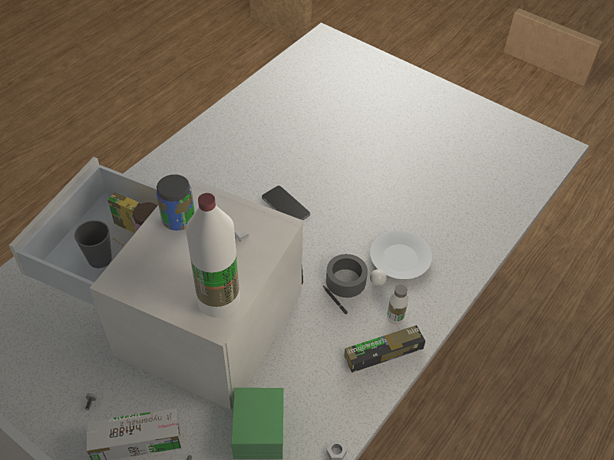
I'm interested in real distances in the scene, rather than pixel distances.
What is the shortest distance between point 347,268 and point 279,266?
356mm

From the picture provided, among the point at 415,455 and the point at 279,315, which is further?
the point at 415,455

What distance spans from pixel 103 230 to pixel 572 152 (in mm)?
1405

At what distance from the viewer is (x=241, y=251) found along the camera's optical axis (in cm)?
160.8

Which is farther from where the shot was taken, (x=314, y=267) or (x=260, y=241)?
(x=314, y=267)

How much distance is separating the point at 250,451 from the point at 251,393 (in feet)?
0.397

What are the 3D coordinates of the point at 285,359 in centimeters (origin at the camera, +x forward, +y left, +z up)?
(175.1, 5.0, -31.0)

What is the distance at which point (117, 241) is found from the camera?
177.6 centimetres

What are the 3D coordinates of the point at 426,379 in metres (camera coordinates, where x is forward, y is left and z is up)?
(2.432, -0.396, -0.495)

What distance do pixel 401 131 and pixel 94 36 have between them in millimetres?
1990

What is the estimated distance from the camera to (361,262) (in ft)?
6.179

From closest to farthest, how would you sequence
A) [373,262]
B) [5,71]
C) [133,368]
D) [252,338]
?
[252,338] < [133,368] < [373,262] < [5,71]

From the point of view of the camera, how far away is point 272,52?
11.657 feet

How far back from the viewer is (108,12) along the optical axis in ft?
12.259

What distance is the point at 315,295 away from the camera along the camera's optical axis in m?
1.873

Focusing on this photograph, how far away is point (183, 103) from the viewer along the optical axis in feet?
10.825

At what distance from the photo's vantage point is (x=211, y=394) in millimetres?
1651
